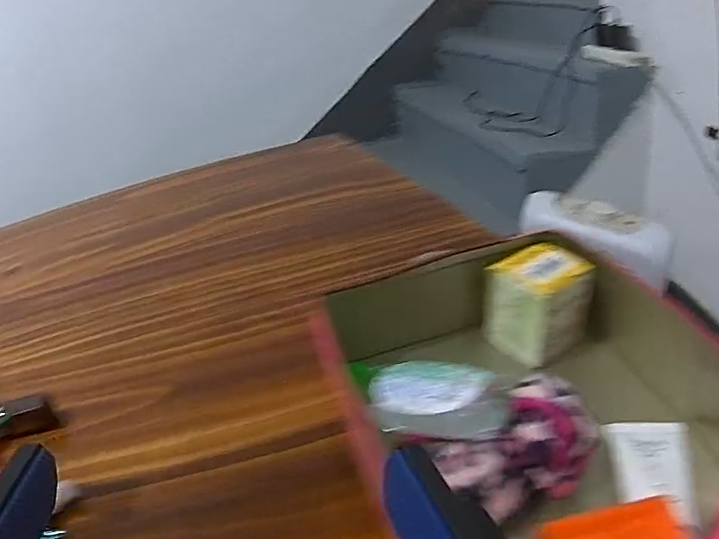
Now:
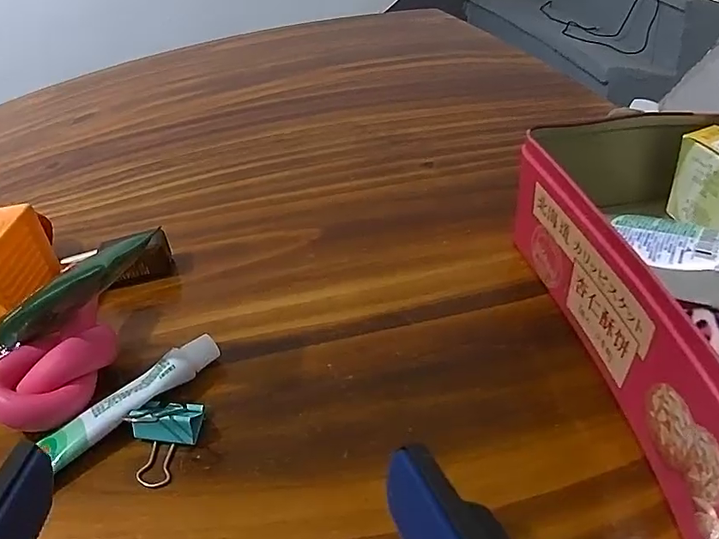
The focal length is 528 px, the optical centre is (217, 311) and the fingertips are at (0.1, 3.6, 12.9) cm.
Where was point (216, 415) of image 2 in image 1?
[72, 537]
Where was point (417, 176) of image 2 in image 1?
[262, 329]
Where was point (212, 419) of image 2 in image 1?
out of view
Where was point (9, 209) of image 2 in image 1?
out of view
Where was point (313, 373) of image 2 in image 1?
[142, 507]
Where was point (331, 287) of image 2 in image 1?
[174, 436]
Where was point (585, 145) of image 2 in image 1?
[391, 293]
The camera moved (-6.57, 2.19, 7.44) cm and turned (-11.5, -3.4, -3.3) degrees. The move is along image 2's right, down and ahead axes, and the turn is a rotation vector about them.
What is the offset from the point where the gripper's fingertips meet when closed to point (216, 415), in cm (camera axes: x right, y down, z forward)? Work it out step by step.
Match in image 1: (72, 537)
Lens distortion: too large to triangulate
Depth by eye ≈ 20.3 cm
Right of the camera = (x − centre x) × depth ÷ focal length = (216 − 217) × 20.3 ÷ 528 = 0.0 cm
Down from the camera = (y − centre y) × depth ÷ focal length = (415 − 311) × 20.3 ÷ 528 = 4.0 cm
Offset = (right, down, depth) − fingertips = (0.0, 4.0, 20.3) − (0.1, 3.6, 12.9) = (-0.1, 0.4, 7.4) cm
Would the fingertips close on that exact spot? no
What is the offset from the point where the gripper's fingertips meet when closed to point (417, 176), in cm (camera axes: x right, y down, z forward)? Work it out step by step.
Match in image 1: (262, 329)
Lens distortion: too large to triangulate
Depth by eye ≈ 29.8 cm
Right of the camera ≈ 12.2 cm
Down from the camera ≈ -8.3 cm
Offset = (right, down, depth) − fingertips = (12.2, -8.3, 29.8) − (0.1, 3.6, 12.9) = (12.1, -11.9, 16.9) cm
Would the fingertips close on that exact spot? no
